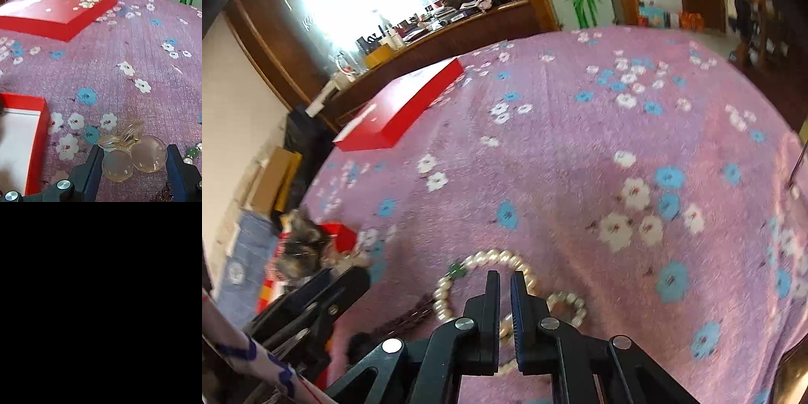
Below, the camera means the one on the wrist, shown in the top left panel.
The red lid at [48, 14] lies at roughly 11.8 in from the camera.
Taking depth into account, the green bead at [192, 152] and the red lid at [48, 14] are 12.5 in apart.
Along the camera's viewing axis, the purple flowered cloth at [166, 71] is 10.0 in out.
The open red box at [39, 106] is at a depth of 7.2 in.
